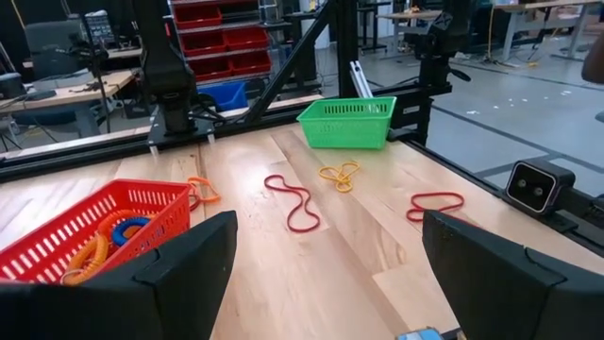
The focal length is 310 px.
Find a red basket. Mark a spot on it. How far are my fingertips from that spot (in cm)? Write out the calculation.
Where the fingertips would meet: at (332, 226), depth ≈ 11.0 cm
Red basket: at (248, 38), depth ≈ 350.2 cm
Forward = object depth − fingertip depth = 350.2 − 11.0 = 339.2 cm
Right of the fingertips ≈ -65.3 cm
Down from the fingertips ≈ -156.5 cm
Distance = √(forward² + right² + down²) = √(339.2² + (-65.3)² + (-156.5)²) = 379.2 cm
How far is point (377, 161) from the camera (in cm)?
46.2
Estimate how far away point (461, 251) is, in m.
0.08
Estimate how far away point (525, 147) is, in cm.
219.4
